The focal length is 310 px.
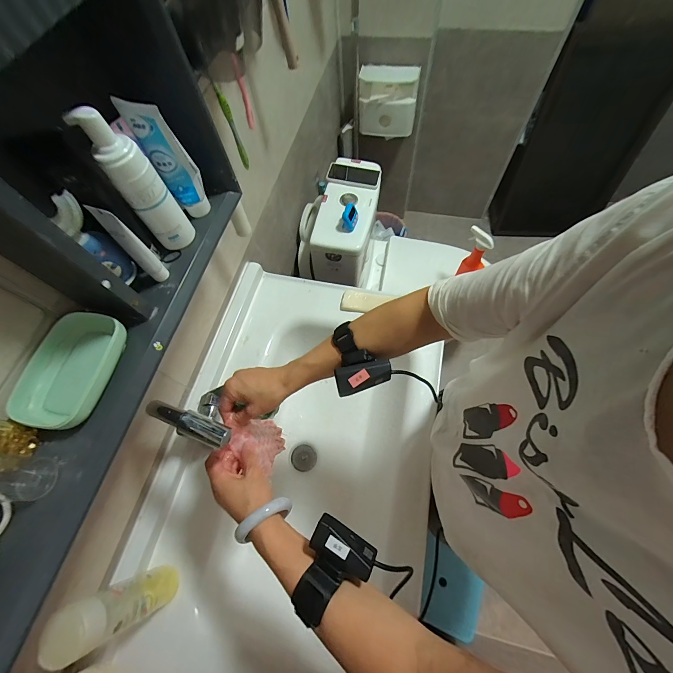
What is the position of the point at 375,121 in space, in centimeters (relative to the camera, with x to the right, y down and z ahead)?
(16.4, -90.3, 131.1)

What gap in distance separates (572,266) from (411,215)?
5.948 ft

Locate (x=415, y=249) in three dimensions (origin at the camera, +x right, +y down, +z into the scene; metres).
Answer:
(0.317, -0.353, 1.261)

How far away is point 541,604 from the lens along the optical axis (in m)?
0.265

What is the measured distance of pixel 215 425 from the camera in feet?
1.306

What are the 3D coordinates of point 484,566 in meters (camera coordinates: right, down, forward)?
(0.180, 0.280, 0.380)

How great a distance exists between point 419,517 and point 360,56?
4.932 feet

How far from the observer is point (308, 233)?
104.7 centimetres

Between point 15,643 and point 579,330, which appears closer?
point 579,330

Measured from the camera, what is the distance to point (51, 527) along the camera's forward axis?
1.014 feet

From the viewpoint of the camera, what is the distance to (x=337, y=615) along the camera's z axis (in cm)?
30.0

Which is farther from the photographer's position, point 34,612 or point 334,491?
point 334,491

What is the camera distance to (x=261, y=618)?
55.6 cm

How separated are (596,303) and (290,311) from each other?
621 mm

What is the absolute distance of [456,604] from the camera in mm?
861

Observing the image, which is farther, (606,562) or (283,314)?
(283,314)

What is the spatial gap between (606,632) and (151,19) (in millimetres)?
606

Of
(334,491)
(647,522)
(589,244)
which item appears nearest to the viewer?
(647,522)

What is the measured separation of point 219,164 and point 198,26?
15.0 centimetres

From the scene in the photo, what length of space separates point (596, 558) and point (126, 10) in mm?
583

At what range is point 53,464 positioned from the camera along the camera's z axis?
0.315 metres

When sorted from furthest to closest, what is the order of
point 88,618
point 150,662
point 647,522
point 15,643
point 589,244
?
1. point 150,662
2. point 88,618
3. point 15,643
4. point 589,244
5. point 647,522

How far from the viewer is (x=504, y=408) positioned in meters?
0.363
